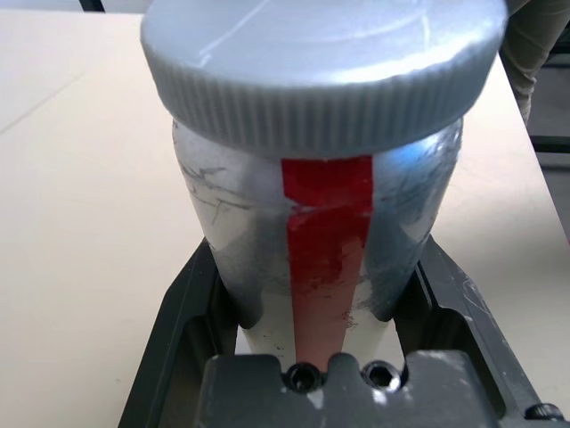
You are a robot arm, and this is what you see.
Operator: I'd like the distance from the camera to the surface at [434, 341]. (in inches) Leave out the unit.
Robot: 3.2
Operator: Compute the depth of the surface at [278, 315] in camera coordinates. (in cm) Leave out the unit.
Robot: 8.0
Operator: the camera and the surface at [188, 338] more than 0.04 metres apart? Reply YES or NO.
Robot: YES
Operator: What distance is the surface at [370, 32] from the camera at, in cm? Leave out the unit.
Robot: 4.8
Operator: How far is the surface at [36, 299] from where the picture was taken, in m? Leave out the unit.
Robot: 0.256
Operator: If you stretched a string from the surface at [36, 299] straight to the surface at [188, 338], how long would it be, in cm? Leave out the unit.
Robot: 24.3
